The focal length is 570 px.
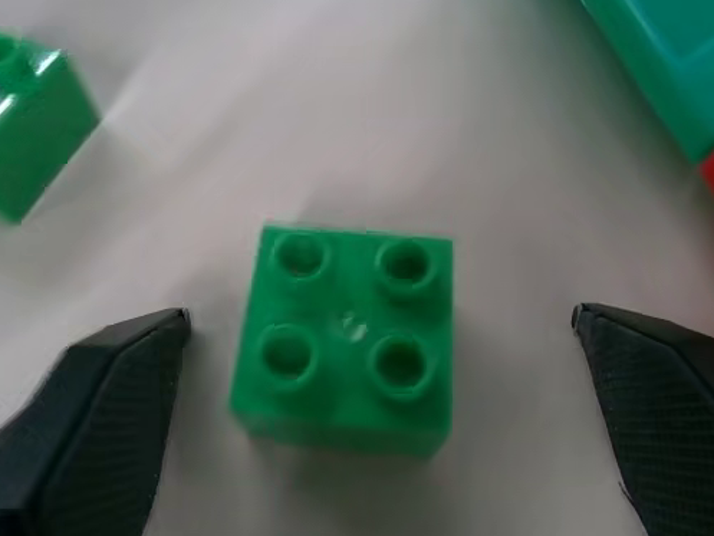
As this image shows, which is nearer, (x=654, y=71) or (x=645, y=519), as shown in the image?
(x=645, y=519)

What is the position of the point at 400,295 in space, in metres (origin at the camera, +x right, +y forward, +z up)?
(0.006, 0.083, -0.004)

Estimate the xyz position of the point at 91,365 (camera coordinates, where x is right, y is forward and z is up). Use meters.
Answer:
(-0.033, 0.070, -0.012)

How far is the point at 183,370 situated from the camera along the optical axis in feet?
0.330

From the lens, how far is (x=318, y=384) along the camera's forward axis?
3.14 inches

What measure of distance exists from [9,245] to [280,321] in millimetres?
66

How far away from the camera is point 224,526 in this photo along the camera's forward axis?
0.293 feet

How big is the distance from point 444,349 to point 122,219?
7.2 centimetres

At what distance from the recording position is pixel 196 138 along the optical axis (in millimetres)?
125

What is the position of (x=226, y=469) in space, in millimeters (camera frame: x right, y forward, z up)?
(-22, 93, -33)

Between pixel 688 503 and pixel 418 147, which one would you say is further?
pixel 418 147

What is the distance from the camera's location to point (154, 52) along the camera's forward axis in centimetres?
13.5

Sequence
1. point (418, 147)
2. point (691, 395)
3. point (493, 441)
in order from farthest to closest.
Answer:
point (418, 147)
point (493, 441)
point (691, 395)

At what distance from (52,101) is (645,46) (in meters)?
0.111

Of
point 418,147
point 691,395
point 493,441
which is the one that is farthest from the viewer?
point 418,147

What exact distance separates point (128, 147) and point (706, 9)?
0.112 metres

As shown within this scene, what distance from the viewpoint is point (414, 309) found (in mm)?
84

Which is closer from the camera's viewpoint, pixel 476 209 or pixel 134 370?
pixel 134 370

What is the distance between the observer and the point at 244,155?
4.81 inches

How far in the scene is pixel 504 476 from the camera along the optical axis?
0.297 ft

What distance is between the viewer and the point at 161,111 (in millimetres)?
127

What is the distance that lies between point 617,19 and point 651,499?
0.270 feet
